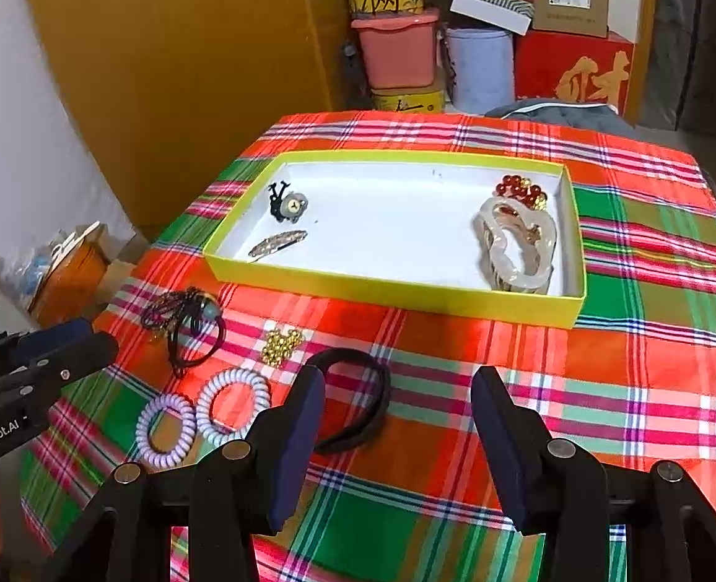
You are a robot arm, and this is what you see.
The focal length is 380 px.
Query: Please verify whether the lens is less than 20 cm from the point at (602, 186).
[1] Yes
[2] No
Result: [2] No
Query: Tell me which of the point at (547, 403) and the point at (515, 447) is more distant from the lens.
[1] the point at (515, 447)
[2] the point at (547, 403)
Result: [2] the point at (547, 403)
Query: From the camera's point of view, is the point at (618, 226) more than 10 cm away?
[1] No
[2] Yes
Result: [2] Yes
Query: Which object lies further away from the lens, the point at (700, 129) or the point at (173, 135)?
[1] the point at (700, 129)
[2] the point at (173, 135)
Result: [1] the point at (700, 129)
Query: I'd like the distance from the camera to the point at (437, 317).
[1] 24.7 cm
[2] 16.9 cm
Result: [1] 24.7 cm
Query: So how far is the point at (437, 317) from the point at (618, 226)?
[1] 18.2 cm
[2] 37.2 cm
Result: [1] 18.2 cm
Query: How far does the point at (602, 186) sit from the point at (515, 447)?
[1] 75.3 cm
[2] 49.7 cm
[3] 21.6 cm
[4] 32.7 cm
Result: [4] 32.7 cm
